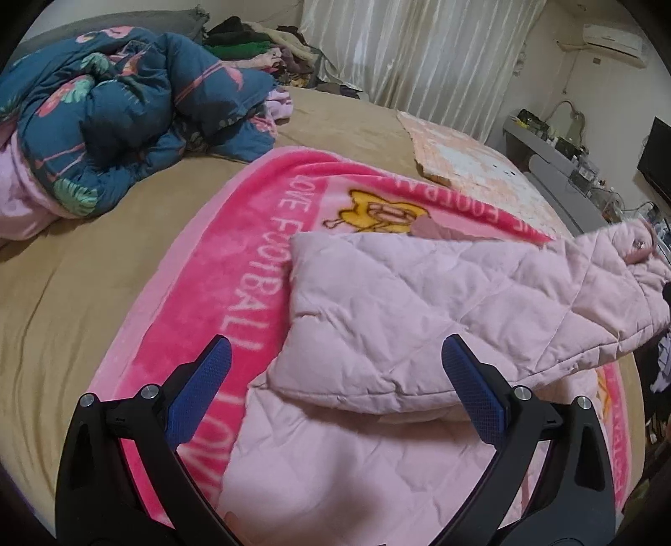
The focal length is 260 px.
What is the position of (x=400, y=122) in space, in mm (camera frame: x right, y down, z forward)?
(320, -714, 1101)

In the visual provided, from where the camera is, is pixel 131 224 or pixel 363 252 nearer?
pixel 363 252

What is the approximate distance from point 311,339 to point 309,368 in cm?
2.5

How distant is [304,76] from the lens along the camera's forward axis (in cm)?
176.9

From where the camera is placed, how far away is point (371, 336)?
207 mm

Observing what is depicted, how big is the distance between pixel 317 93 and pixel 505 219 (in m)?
1.234

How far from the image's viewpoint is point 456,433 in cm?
19.5

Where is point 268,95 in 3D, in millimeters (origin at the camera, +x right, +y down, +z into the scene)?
(-203, -523, 641)

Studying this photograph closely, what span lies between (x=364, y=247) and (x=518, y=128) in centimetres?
278.1

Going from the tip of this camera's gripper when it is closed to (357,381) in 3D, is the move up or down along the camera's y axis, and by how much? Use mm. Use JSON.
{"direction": "down", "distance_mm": 53}

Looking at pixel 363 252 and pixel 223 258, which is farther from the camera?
pixel 223 258

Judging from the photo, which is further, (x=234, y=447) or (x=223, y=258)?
(x=223, y=258)

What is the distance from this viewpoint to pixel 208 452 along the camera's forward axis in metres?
0.166

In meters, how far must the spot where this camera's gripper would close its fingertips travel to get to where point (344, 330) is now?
0.086

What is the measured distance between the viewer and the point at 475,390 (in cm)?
7.6

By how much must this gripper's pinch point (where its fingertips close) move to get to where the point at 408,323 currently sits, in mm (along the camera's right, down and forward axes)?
(63, 13, 80)

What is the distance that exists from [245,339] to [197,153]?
0.519m

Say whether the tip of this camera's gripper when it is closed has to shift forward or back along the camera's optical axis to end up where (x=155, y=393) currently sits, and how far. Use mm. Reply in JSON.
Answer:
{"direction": "back", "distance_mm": 69}

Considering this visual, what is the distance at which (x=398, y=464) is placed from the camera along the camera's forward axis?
0.553ft

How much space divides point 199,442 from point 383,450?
165 millimetres

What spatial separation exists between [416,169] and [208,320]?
26.27 inches

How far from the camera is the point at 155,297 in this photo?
0.268 meters

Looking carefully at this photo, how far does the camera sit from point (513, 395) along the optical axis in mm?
62

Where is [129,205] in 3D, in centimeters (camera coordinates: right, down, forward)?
(-40.4, -12.1, 37.7)

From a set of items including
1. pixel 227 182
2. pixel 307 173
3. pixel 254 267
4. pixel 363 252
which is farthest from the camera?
pixel 307 173

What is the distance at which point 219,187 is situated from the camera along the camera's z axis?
0.455 m

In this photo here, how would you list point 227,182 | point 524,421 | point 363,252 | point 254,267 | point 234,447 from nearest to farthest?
point 524,421 → point 234,447 → point 363,252 → point 254,267 → point 227,182
